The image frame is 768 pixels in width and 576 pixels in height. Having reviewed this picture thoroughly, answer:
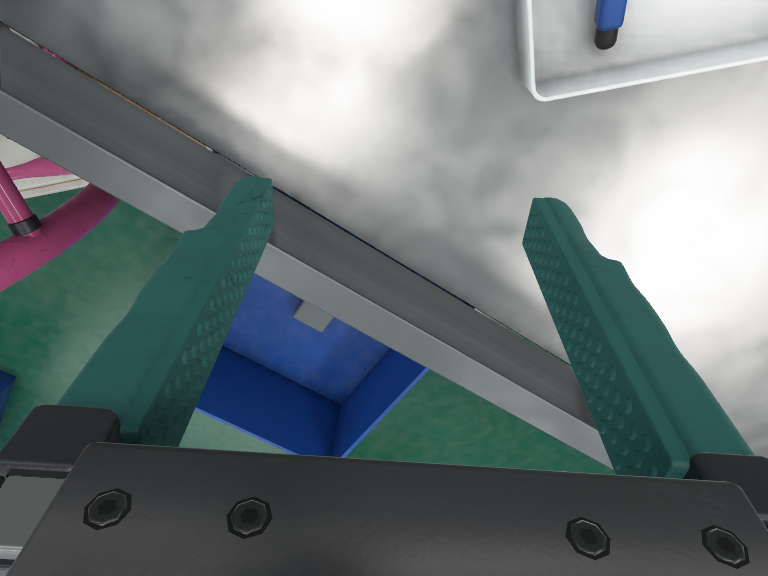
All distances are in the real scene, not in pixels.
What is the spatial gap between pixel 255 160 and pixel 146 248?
120.0cm

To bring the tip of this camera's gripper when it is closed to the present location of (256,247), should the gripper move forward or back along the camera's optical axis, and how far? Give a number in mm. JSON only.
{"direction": "back", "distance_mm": 22}

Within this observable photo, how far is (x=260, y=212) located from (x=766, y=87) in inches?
15.71

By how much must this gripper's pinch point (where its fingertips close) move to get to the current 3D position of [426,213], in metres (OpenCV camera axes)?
(0.030, -0.038, 0.270)

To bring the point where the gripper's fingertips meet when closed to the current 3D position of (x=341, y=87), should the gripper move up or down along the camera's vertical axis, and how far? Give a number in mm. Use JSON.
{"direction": "up", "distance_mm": 124}

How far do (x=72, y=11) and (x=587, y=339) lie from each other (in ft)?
1.387

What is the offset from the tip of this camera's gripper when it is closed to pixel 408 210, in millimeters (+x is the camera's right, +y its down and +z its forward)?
(15, -41, 270)

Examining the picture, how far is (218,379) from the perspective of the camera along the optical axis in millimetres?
1522

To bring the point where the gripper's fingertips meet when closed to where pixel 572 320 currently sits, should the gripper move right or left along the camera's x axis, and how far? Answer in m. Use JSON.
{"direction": "right", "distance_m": 0.039}

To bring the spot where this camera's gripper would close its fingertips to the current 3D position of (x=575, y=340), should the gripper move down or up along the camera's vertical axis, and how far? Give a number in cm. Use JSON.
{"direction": "down", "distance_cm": 3.7}

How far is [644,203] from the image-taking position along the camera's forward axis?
0.421m

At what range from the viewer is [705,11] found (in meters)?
0.344

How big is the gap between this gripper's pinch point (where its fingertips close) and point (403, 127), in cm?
25.3

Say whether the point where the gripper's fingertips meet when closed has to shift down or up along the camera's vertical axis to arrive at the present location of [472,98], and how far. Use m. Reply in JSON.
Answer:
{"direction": "up", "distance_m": 0.116}

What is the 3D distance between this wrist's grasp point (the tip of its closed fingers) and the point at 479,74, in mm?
254

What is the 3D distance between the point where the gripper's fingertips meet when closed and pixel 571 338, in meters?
0.069

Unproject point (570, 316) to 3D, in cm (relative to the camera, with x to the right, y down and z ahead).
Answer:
(4.4, 0.7, 12.3)

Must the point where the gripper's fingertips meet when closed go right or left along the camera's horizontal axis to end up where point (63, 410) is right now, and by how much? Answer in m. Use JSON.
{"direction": "left", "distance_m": 0.052}

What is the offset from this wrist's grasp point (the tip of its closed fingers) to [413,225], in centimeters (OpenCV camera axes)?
(2.0, -2.9, 27.7)

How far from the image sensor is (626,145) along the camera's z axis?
39.7 cm
